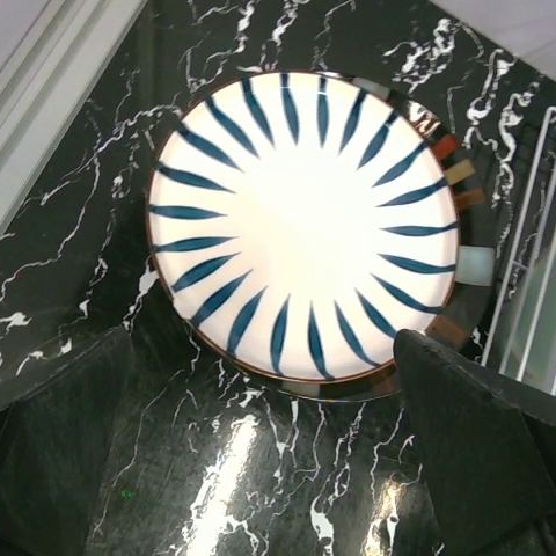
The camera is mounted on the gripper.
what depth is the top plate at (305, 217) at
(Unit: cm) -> 29.2cm
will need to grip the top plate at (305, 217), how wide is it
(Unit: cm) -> 20.0cm
